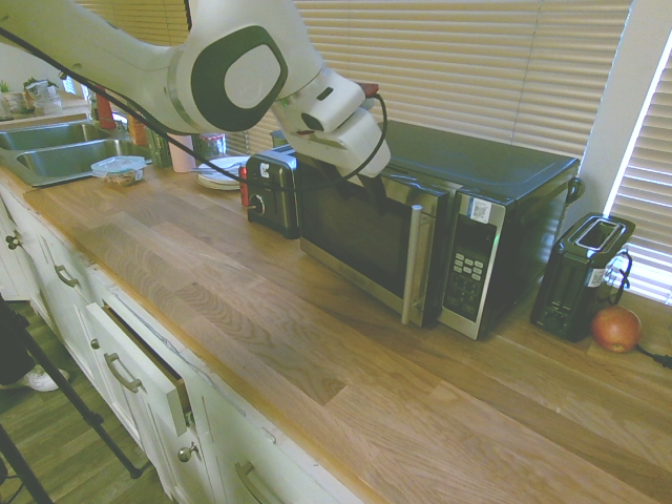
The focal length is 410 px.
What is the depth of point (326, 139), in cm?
52.7
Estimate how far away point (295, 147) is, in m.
0.627
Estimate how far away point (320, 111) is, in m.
0.457
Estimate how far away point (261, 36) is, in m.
0.399
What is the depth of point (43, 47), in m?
0.376
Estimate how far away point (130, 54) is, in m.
0.438
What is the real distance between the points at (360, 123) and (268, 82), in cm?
11.3
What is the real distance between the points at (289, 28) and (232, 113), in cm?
11.5
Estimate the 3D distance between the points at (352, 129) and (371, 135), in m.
0.025
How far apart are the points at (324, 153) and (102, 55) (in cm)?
27.1
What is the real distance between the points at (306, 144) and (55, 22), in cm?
30.4
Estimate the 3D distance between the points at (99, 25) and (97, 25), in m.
0.002
